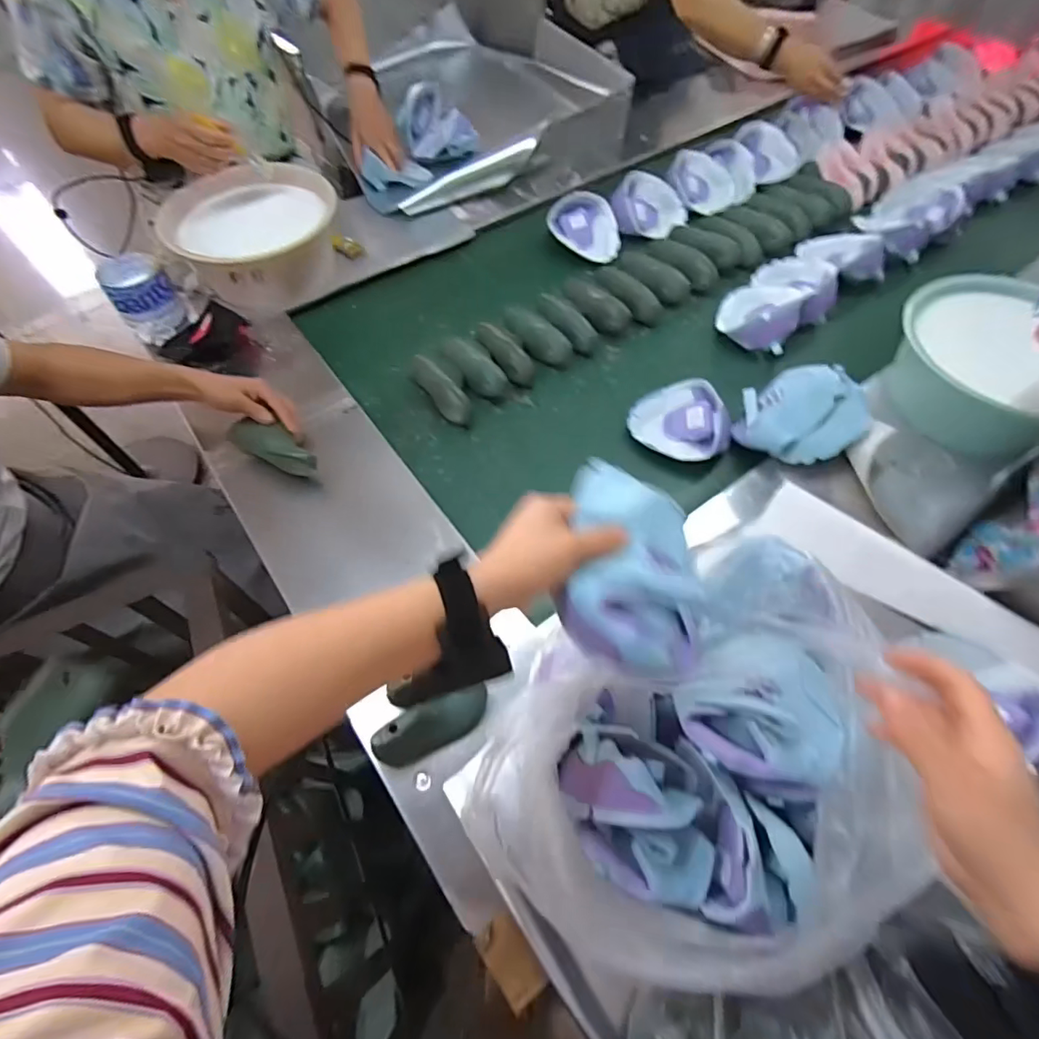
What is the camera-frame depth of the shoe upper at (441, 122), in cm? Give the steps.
Opposite edges: (427, 81), (427, 165)
Physical size parallel to the image plane ≈ 18.9 cm
Size in the image = 165 − 81 = 84 px
Focal length ≈ 540 px
Distance from the camera = focal length × physical size / size in the image = 540 × 18.9 / 84 = 121.5 cm
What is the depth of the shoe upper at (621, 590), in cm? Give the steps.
Opposite edges: (626, 471), (627, 673)
Physical size parallel to the image plane ≈ 15.1 cm
Size in the image = √((627 − 626)² + (673 − 471)²) = 202 px
Distance from the camera = focal length × physical size / size in the image = 540 × 15.1 / 202 = 40.4 cm
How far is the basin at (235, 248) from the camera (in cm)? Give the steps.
Opposite edges: (154, 230), (334, 230)
Physical size parallel to the image plane ≈ 33.9 cm
Size in the image = 334 − 154 = 180 px
Distance from the camera = focal length × physical size / size in the image = 540 × 33.9 / 180 = 101.7 cm
